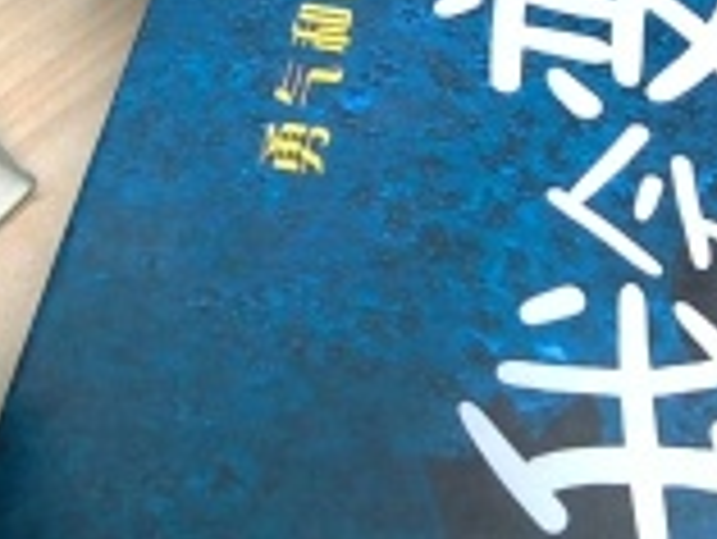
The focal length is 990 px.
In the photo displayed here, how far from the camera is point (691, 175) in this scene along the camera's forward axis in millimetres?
101

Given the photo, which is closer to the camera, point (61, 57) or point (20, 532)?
point (20, 532)

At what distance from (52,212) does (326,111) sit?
0.229 ft

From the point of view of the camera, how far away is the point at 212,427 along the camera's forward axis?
8.6cm

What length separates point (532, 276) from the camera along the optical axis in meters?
0.094

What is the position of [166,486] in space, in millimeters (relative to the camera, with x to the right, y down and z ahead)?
(-16, 18, 83)

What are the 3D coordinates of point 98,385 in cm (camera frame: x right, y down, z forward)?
(-2.3, 1.0, 8.7)

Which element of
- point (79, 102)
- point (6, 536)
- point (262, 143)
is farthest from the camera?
point (79, 102)

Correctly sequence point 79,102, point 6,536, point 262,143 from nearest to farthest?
point 6,536 < point 262,143 < point 79,102

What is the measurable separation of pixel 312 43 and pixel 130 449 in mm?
49

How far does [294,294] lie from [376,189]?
0.047 ft

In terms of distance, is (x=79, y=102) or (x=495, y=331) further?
(x=79, y=102)

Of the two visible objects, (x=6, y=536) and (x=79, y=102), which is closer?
(x=6, y=536)

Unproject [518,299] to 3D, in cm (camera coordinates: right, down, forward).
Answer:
(1.5, 0.3, 9.3)

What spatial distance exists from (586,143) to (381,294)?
0.093 feet

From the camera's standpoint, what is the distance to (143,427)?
0.086m

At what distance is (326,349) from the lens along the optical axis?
0.294 feet

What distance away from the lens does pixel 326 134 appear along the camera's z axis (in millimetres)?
102

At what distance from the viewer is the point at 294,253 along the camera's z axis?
95mm

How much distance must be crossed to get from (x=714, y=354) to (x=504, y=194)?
0.99 inches

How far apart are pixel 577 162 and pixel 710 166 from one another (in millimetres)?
14

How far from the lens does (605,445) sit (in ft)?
0.283

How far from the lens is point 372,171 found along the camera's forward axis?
0.327 feet
